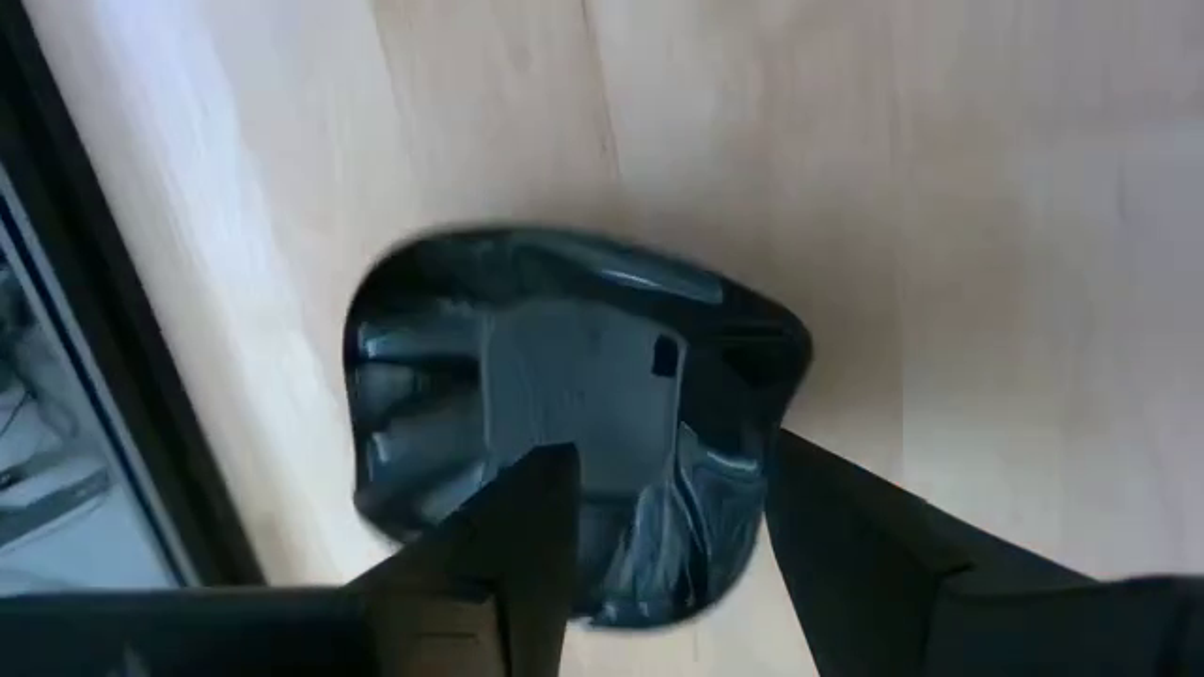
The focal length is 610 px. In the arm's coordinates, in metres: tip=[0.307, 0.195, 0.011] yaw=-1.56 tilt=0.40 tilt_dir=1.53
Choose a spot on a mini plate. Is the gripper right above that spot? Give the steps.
Mini plate: at (563, 407)
Going straight down, the gripper lands at: (663, 450)
Offset right in the image ≈ -0.016 m
Offset up in the image ≈ 0.009 m
Image right, in the arm's axes = (cos(yaw), sin(yaw)) = (cos(-1.56), sin(-1.56)) = (0.011, -1.000)
Image up, in the arm's axes = (-sin(yaw), cos(yaw)) = (1.000, 0.011)
Move = offset right × image right + offset up × image up = -0.016 × (0.011, -1.000) + 0.009 × (1.000, 0.011) = (0.009, 0.016) m
Goal = tip + move = (0.307, 0.195) + (0.009, 0.016) = (0.316, 0.211) m
Length of the move = √(0.009² + 0.016²) = 0.018 m
Lined up (within 0.02 m)? 0.018 < 0.02, so yes
